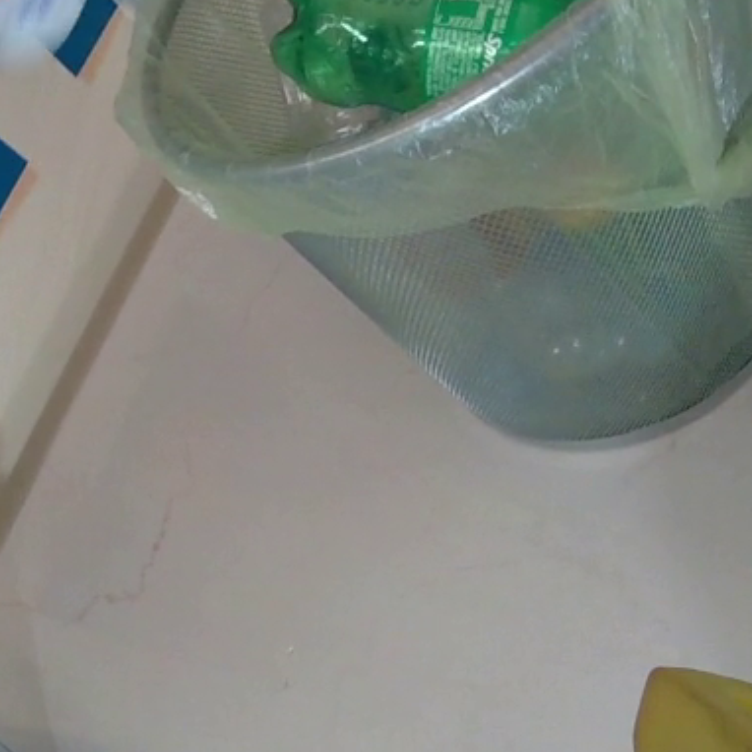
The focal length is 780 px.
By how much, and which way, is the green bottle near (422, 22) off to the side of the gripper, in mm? 43 mm right
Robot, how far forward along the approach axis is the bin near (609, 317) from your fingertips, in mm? About 249 mm
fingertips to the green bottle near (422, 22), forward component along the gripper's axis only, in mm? About 241 mm
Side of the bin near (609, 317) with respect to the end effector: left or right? Right
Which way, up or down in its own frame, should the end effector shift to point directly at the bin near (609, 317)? Down
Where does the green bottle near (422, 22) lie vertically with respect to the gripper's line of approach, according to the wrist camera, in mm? 78 mm up
